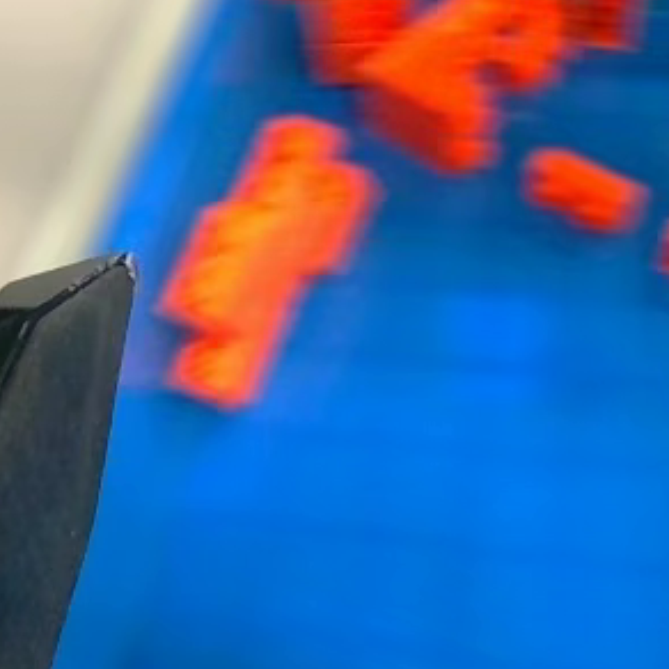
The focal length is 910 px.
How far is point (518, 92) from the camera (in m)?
0.32
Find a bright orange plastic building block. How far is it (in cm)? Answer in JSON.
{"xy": [564, 182], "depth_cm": 27.6}
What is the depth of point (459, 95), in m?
0.28
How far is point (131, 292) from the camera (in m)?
0.10
